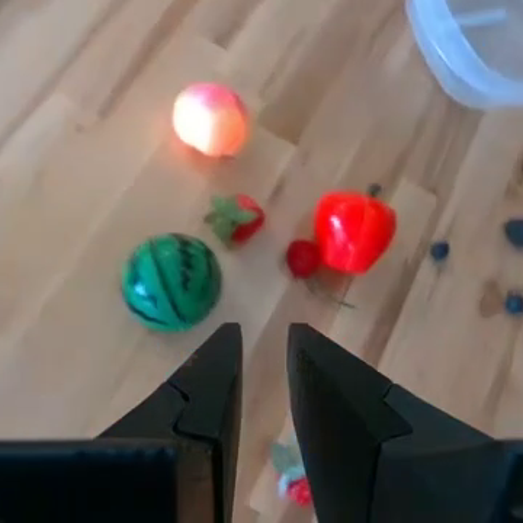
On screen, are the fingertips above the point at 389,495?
yes

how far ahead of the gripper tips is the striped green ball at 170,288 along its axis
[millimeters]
151 mm

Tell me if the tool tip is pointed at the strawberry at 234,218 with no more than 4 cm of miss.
yes

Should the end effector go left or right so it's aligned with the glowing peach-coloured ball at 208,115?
left

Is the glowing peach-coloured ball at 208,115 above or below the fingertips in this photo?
above

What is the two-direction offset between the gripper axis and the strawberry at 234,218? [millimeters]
left: 8 mm, then down: 24 mm

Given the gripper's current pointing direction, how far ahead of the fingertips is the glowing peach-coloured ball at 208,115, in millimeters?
238 mm

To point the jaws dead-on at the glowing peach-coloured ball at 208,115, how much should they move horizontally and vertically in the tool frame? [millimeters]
left: 26 mm, then up: 43 mm

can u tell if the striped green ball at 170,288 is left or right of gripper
left

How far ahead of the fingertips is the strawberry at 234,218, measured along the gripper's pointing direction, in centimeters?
21.5 cm

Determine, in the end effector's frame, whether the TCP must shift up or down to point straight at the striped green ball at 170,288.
down

